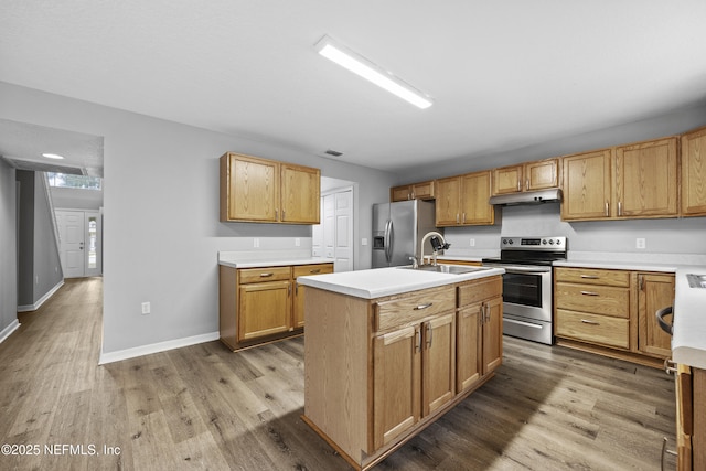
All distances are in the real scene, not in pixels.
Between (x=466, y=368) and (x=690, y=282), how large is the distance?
4.97 feet

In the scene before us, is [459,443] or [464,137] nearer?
[459,443]

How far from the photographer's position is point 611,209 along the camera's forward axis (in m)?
3.28

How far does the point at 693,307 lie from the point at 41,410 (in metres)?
3.67

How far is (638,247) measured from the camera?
3.35 metres

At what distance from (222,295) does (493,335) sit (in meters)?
2.84

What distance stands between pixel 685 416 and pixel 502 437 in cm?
134

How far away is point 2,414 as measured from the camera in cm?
199

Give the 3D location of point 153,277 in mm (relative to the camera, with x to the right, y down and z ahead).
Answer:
(-2072, 436, 3178)

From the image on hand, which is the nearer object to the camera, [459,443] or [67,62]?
[459,443]

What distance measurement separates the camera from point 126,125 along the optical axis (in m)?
3.01

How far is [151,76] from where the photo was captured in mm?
2398

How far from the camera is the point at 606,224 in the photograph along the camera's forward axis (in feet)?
11.6

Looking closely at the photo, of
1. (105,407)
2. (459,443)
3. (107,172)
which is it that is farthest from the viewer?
(107,172)

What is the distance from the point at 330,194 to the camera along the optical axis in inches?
231

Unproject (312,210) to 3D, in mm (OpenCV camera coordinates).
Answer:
(-535, -337, 4059)

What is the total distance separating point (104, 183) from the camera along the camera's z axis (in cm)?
294

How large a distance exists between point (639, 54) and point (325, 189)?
15.1 ft

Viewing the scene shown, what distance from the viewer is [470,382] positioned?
2172mm

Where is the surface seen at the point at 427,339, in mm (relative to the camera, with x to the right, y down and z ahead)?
(434, 604, 1779)

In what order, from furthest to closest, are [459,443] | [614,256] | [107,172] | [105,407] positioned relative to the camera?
1. [614,256]
2. [107,172]
3. [105,407]
4. [459,443]

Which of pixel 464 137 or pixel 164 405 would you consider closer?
pixel 164 405

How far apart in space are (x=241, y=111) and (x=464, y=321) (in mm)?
2821
